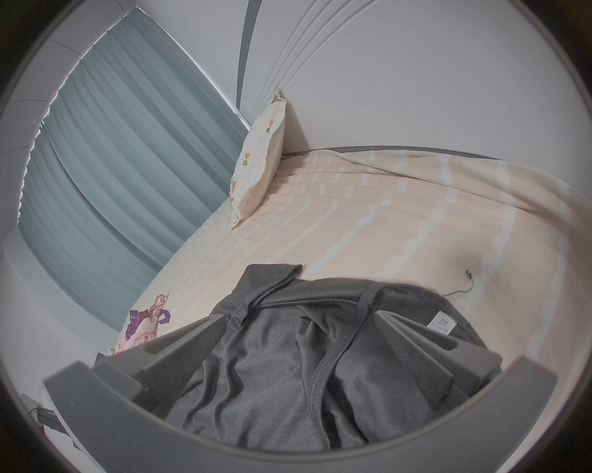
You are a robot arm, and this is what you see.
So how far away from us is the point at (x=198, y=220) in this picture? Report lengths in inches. 53.1 in.
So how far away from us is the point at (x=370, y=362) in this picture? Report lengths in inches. 3.8 in.
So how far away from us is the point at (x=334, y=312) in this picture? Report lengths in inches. 5.5 in.
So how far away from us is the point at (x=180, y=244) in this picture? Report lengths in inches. 53.4 in.
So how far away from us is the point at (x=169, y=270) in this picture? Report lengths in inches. 32.4 in.
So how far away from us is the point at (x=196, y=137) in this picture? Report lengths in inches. 41.9 in.
